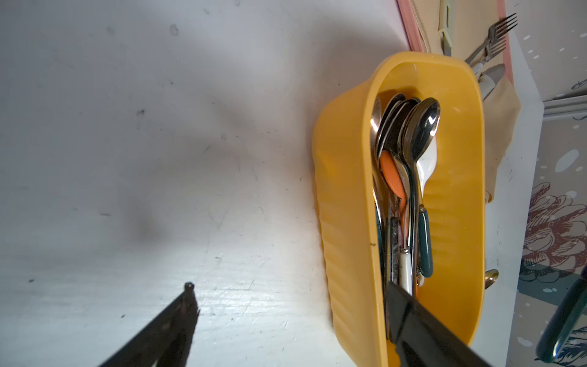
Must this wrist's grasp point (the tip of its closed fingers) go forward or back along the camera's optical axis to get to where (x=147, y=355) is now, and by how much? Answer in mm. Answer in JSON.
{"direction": "back", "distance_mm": 33}

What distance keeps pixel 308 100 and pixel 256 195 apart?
8.3 cm

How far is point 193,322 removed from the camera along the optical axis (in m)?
0.091

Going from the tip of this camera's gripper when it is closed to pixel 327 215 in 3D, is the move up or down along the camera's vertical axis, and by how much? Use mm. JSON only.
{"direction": "up", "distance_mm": 25}

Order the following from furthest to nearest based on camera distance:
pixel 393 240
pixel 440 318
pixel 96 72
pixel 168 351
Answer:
1. pixel 440 318
2. pixel 393 240
3. pixel 96 72
4. pixel 168 351

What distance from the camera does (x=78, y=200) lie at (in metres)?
0.100

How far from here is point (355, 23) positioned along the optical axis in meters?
0.188

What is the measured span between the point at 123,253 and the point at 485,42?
1.691 ft

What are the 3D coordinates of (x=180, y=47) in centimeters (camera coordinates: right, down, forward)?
(-6.4, -7.2, 11.9)

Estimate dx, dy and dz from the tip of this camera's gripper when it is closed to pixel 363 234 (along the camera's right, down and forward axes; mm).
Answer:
(41, -21, 22)

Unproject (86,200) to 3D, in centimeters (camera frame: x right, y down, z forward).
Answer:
(-10.2, 1.0, 10.2)

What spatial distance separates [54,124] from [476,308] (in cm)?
35.1

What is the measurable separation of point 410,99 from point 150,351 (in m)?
0.227

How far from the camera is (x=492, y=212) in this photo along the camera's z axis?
40.8 centimetres

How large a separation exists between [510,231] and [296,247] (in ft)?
1.992

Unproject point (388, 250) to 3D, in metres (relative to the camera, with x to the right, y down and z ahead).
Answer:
(0.093, 0.063, 0.197)

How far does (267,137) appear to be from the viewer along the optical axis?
15.0cm

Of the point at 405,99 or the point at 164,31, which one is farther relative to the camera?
the point at 405,99

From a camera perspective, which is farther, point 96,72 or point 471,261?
point 471,261

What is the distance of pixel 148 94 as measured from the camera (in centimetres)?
11.2

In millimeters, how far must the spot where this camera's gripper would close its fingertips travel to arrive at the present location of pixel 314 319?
111

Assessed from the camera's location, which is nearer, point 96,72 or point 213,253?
point 96,72

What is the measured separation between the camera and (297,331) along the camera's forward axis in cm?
17.4

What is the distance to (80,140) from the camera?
0.099 meters

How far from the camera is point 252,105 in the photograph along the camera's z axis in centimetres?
14.2

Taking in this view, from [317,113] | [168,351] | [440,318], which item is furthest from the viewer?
[440,318]

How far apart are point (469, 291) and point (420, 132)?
0.169 metres
